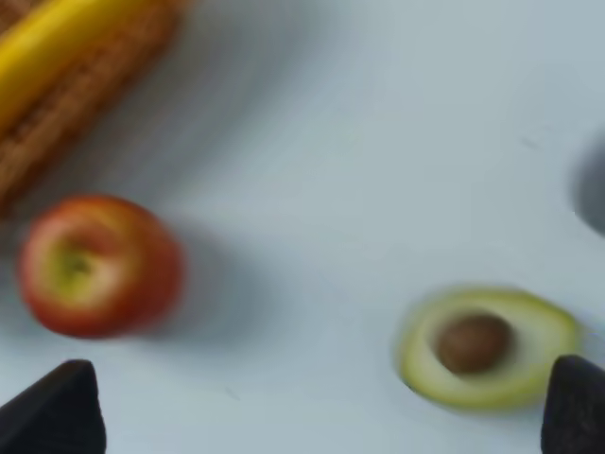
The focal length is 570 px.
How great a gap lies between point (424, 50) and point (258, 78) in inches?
4.06

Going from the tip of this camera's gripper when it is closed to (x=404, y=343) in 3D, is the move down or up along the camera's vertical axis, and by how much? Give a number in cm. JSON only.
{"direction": "down", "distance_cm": 2.5}

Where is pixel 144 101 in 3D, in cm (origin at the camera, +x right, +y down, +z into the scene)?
(-10.0, -8.3, 36.6)

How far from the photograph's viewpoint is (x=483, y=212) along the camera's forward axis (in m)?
0.324

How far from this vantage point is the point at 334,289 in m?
0.328

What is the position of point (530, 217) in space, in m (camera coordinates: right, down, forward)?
(0.128, -0.008, 0.320)

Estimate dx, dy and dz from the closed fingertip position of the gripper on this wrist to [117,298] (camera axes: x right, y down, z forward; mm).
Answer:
(-94, 2, 159)

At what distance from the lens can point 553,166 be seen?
12.73 inches

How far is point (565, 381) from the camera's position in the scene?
107mm

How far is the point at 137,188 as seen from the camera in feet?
1.167

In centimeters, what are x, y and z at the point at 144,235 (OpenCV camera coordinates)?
(-7.9, 0.3, 28.9)

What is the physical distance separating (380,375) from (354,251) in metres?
0.071

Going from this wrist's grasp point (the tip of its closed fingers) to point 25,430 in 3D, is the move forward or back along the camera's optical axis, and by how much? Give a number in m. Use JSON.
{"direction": "back", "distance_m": 0.027}

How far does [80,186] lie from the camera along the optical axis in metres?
0.361

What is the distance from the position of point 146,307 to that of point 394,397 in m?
0.142

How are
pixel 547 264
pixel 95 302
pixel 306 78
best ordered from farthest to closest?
pixel 306 78 > pixel 547 264 > pixel 95 302

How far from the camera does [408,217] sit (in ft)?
1.081

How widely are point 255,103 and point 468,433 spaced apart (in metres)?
0.226

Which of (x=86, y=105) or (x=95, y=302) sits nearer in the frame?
(x=95, y=302)

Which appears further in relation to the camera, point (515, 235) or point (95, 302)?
point (515, 235)

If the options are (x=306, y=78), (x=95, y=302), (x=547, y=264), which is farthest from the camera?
(x=306, y=78)

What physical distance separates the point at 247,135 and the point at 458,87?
130mm

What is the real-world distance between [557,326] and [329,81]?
189 mm

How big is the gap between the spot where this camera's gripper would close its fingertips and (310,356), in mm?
207

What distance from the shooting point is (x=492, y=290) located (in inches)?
11.39

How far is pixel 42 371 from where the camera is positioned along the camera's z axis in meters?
0.344
